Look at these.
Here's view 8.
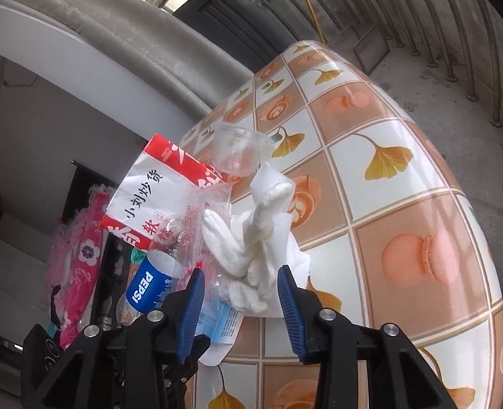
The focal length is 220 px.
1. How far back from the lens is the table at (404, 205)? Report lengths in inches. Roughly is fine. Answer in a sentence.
It's about 6 inches away.
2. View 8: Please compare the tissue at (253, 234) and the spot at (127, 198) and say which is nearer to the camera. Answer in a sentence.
The tissue at (253, 234) is the nearer one.
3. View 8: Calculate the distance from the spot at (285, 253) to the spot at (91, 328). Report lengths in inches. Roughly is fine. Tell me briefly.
Best guess: 5 inches.
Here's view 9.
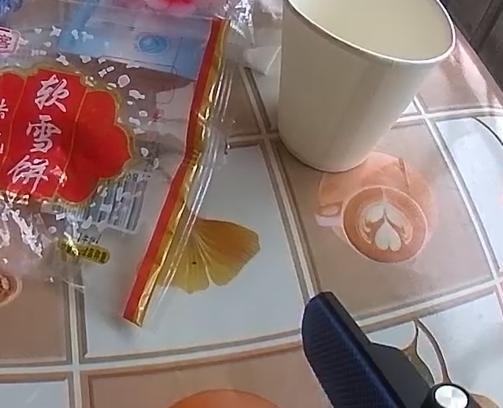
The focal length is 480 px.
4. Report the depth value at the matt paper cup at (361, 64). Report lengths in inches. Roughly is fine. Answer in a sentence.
Its depth is about 7 inches.
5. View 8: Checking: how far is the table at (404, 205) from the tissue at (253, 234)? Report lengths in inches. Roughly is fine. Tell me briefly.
About 5 inches.
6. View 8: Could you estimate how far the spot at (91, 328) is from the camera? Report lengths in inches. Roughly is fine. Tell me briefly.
About 2 inches.
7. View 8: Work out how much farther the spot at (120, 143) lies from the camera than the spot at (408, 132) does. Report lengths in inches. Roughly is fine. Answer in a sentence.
The spot at (120, 143) is farther by 61 inches.
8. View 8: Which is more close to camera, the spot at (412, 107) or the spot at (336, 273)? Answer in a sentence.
That would be the spot at (336, 273).
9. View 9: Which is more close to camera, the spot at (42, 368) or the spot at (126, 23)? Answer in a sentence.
It's the spot at (42, 368).
